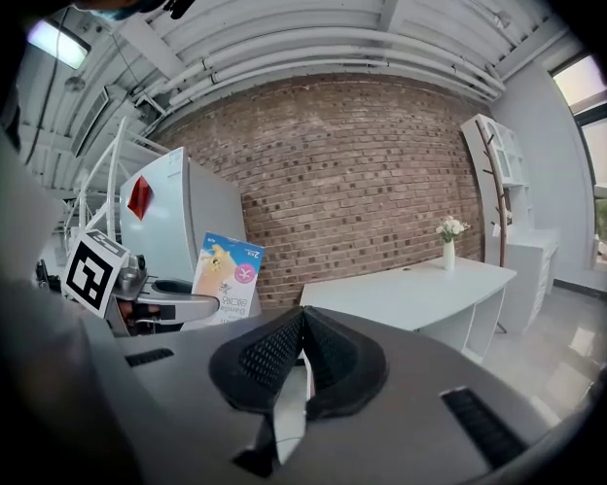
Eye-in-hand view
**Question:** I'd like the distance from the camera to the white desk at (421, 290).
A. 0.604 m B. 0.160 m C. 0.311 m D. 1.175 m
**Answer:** A. 0.604 m

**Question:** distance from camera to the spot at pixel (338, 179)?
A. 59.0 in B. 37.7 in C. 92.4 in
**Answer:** B. 37.7 in

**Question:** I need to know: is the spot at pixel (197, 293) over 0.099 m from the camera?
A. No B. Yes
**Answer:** B. Yes

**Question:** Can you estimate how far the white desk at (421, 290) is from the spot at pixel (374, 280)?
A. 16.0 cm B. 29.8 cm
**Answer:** B. 29.8 cm

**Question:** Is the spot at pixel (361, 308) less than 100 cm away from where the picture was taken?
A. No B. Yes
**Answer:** B. Yes

